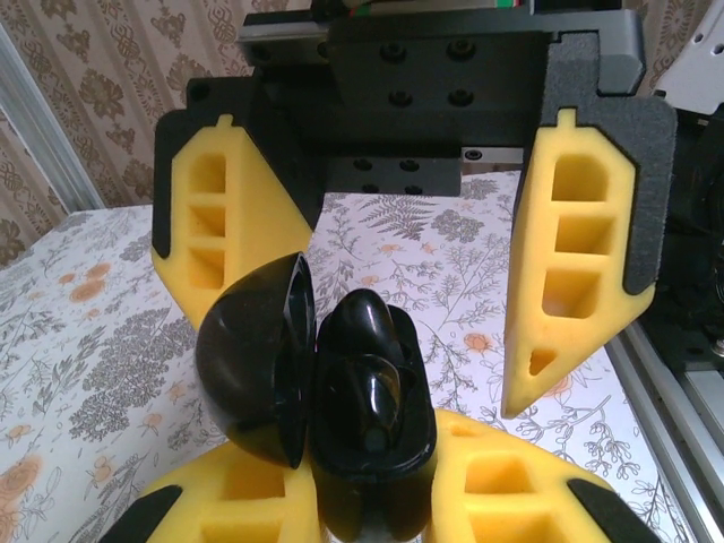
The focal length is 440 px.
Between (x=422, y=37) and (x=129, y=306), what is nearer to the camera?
(x=422, y=37)

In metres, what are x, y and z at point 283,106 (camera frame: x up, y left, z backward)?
(0.049, 0.025, -0.131)

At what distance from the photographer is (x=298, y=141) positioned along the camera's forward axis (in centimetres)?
14.0

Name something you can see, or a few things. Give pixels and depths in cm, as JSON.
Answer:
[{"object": "case", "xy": [368, 454], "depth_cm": 6.2}]

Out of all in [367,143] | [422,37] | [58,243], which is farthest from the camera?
[58,243]

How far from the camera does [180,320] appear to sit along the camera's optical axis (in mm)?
443

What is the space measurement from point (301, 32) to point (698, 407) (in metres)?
0.335

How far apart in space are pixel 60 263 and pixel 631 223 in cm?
67.3

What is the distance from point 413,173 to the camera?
0.486 feet

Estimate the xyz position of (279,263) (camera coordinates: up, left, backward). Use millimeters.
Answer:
(2, 16, -84)

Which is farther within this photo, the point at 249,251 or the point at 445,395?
the point at 445,395

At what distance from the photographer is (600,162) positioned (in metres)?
0.089

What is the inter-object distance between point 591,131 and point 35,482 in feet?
1.340

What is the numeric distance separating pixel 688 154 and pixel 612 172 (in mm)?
261

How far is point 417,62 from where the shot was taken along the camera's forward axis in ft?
0.349

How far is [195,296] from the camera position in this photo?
109 millimetres

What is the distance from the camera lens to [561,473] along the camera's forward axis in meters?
0.064

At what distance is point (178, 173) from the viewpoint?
0.110 meters
